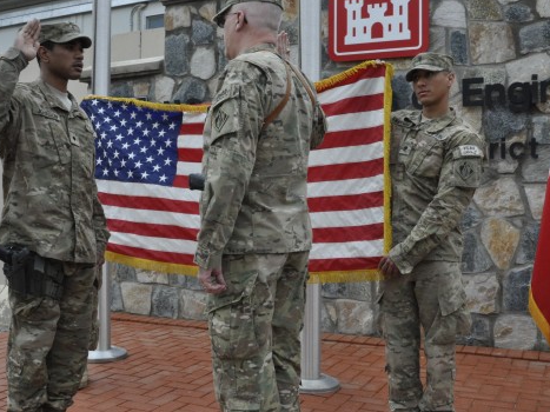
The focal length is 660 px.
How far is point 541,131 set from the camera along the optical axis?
4.82 metres

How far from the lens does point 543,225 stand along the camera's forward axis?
129 inches

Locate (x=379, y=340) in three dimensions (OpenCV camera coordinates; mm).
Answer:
(832, 1072, 5251)

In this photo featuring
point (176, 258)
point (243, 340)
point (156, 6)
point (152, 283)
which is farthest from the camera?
point (156, 6)

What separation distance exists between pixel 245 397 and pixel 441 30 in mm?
3784

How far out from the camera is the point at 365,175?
3.88 meters

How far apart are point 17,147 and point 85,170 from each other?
313 mm

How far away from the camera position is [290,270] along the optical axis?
249 centimetres

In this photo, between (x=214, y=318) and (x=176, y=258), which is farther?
(x=176, y=258)

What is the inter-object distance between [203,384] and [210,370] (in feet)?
1.02

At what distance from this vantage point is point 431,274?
308cm

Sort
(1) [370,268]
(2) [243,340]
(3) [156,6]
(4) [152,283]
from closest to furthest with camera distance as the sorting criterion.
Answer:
1. (2) [243,340]
2. (1) [370,268]
3. (4) [152,283]
4. (3) [156,6]

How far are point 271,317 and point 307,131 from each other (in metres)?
0.71

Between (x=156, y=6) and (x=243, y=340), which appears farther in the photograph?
(x=156, y=6)

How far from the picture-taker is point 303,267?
99.8 inches

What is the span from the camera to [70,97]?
10.3 feet

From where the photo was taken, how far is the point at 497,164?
4957mm

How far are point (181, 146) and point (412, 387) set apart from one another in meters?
2.30

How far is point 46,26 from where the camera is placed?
9.75ft

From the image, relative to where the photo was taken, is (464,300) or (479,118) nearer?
(464,300)

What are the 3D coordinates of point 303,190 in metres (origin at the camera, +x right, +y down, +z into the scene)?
(0.11, -0.06, 2.50)

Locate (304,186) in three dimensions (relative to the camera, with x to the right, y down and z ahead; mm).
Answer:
(111, -73, 2513)

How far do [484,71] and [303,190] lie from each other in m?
3.08
